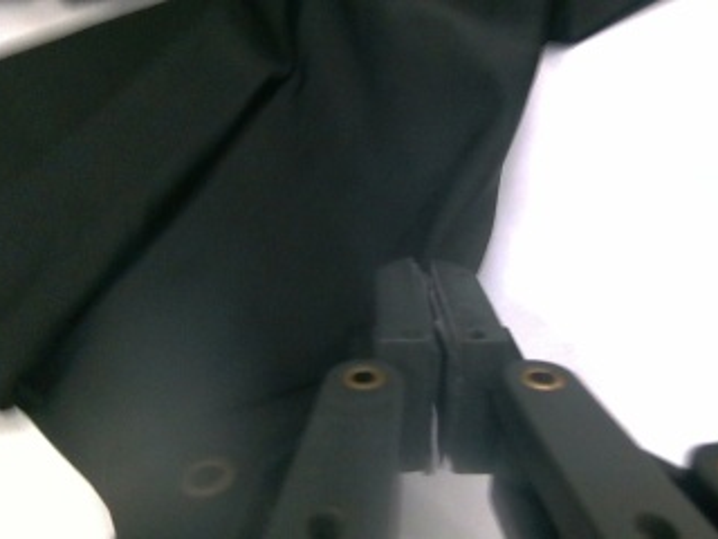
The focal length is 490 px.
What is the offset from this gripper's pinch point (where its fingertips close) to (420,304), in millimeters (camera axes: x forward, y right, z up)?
(-26, -2, 0)

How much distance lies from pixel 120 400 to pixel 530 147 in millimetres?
134

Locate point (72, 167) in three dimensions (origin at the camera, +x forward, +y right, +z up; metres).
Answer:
(0.143, -0.082, 0.029)

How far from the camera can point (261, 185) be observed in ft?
0.474

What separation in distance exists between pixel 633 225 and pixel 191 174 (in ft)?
0.432

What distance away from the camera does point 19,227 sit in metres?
0.135

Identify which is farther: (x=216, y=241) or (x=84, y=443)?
(x=216, y=241)

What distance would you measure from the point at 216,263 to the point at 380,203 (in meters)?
0.049

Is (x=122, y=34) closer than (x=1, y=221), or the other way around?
(x=1, y=221)

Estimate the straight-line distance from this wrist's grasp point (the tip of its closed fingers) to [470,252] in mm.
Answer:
21

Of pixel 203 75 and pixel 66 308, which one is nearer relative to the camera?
pixel 66 308

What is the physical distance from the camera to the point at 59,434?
115mm

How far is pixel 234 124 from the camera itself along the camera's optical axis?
0.152 metres

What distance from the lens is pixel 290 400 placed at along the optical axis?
0.389 ft

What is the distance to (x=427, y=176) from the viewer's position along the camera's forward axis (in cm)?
14.3

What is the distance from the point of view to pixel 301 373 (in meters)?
0.124

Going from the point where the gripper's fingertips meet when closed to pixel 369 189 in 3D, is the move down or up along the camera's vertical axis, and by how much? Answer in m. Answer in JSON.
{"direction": "up", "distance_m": 0.030}

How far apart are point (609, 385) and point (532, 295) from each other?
29 mm

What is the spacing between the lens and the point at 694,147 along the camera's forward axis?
0.154 m

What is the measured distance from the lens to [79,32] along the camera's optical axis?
164 millimetres

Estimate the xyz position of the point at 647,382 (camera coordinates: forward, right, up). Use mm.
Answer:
(121, 73, -29)

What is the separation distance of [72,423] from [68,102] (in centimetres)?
9.6

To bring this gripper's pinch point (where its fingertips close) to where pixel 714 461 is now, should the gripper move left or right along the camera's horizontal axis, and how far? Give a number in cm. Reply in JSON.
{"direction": "right", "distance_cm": 2.7}

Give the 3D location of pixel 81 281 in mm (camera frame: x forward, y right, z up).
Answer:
(129, -72, -3)

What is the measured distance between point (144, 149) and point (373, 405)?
0.384 feet
